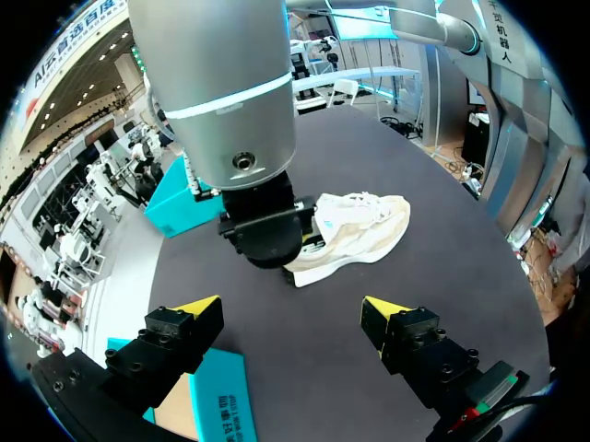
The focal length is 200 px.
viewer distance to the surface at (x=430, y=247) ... 0.33 metres
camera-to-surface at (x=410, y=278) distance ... 0.31 metres
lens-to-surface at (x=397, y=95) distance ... 2.29 metres
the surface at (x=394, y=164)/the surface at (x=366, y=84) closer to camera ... the surface at (x=394, y=164)
